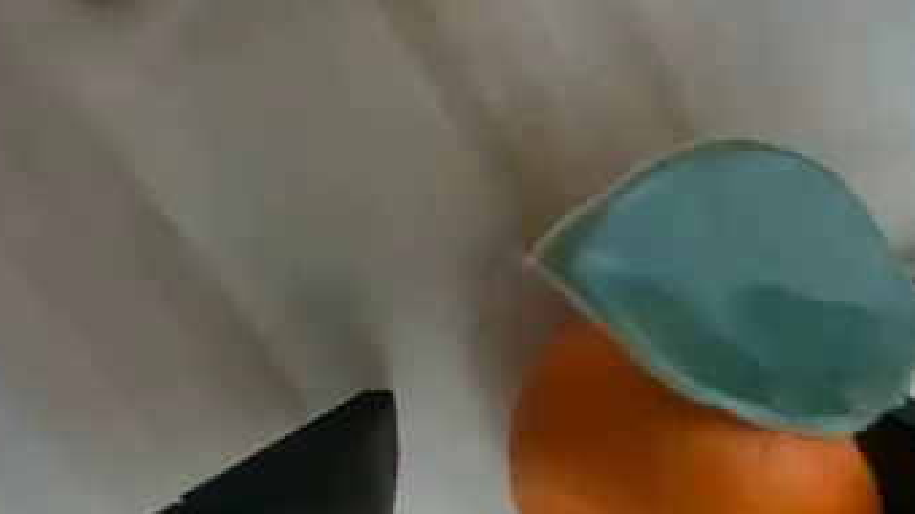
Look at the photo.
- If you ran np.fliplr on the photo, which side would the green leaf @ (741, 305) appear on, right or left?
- left
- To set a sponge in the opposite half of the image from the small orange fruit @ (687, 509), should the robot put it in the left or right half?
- left
